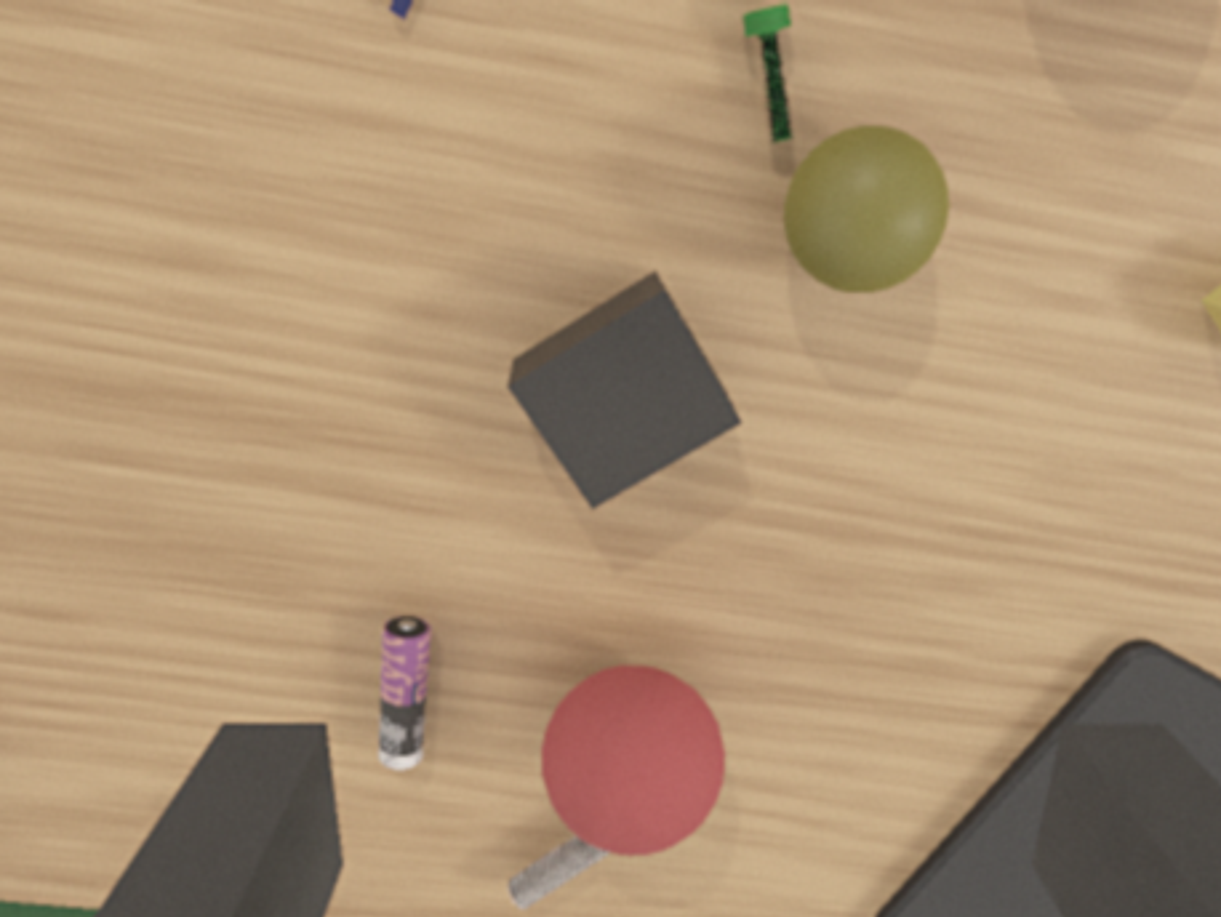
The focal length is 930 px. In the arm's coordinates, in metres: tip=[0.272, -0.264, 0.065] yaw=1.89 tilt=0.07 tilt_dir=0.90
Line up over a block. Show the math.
Block: at (622, 393)
Where the gripper would land: (623, 388)
Gap right in the image ~ 0.001 m
Gap up in the image ~ -0.001 m
Image right, in the arm's axes = (cos(yaw), sin(yaw)) = (cos(1.89), sin(1.89)) = (-0.314, 0.949)
Image up, in the arm's axes = (-sin(yaw), cos(yaw)) = (-0.949, -0.314)
Move = gap right * image right + gap up * image up = 0.001 * (-0.314, 0.949) + (-0.001) * (-0.949, -0.314) = (0.001, 0.001) m
Goal = tip + move = (0.272, -0.264) + (0.001, 0.001) = (0.273, -0.263) m
Distance to move = sqrt(0.001**2 + 0.001**2) = 0.001 m
Already lined up (within 0.02 m)? 0.001 < 0.02, so yes
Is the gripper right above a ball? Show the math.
Ball: at (867, 209)
Where the gripper would land: (623, 388)
Gap right in the image ~ 0.054 m
Gap up in the image ~ 0.046 m
Image right, in the arm's axes = (cos(yaw), sin(yaw)) = (cos(1.89), sin(1.89)) = (-0.314, 0.949)
Image up, in the arm's axes = (-sin(yaw), cos(yaw)) = (-0.949, -0.314)
Move = gap right * image right + gap up * image up = 0.054 * (-0.314, 0.949) + 0.046 * (-0.949, -0.314) = (-0.061, 0.037) m
Goal = tip + move = (0.272, -0.264) + (-0.061, 0.037) = (0.211, -0.227) m
Distance to move = sqrt((-0.061)**2 + 0.037**2) = 0.071 m
Lined up (within 0.02 m)? 0.071 >= 0.02, so no
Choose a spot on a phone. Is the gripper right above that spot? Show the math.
Phone: at (987, 851)
Where the gripper would land: (623, 388)
Gap right in the image ~ 0.137 m
Gap up in the image ~ -0.180 m
Image right, in the arm's axes = (cos(yaw), sin(yaw)) = (cos(1.89), sin(1.89)) = (-0.314, 0.949)
Image up, in the arm's axes = (-sin(yaw), cos(yaw)) = (-0.949, -0.314)
Move = gap right * image right + gap up * image up = 0.137 * (-0.314, 0.949) + (-0.180) * (-0.949, -0.314) = (0.128, 0.187) m
Goal = tip + move = (0.272, -0.264) + (0.128, 0.187) = (0.400, -0.077) m
Distance to move = sqrt(0.128**2 + 0.187**2) = 0.227 m
Lined up (within 0.02 m)? 0.227 >= 0.02, so no
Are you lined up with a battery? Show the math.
Battery: at (403, 691)
Where the gripper would land: (623, 388)
Gap right in the image ~ -0.066 m
Gap up in the image ~ -0.103 m
Image right, in the arm's axes = (cos(yaw), sin(yaw)) = (cos(1.89), sin(1.89)) = (-0.314, 0.949)
Image up, in the arm's axes = (-sin(yaw), cos(yaw)) = (-0.949, -0.314)
Move = gap right * image right + gap up * image up = -0.066 * (-0.314, 0.949) + (-0.103) * (-0.949, -0.314) = (0.118, -0.030) m
Goal = tip + move = (0.272, -0.264) + (0.118, -0.030) = (0.390, -0.294) m
Distance to move = sqrt(0.118**2 + (-0.030)**2) = 0.122 m
Lined up (within 0.02 m)? 0.122 >= 0.02, so no
